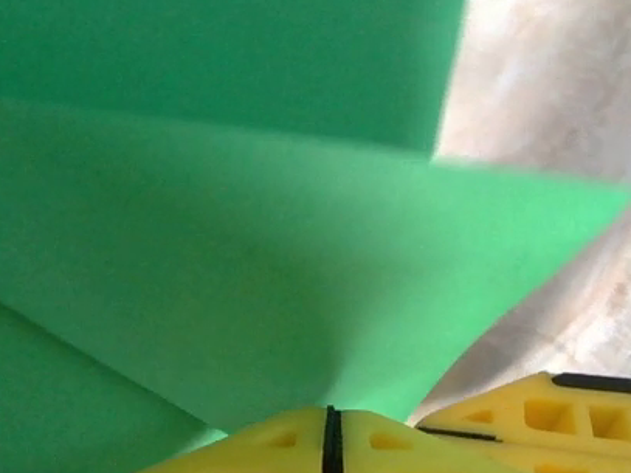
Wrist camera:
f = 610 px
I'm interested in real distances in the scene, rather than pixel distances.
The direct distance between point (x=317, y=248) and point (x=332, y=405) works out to 3 cm.
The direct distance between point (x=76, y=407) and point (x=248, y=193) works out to 3 cm.
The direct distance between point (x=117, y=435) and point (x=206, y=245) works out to 3 cm.
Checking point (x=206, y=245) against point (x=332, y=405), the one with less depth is point (x=206, y=245).
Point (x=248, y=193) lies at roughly 7 cm from the camera.
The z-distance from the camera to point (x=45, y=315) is 6 cm.
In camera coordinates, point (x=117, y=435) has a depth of 8 cm.
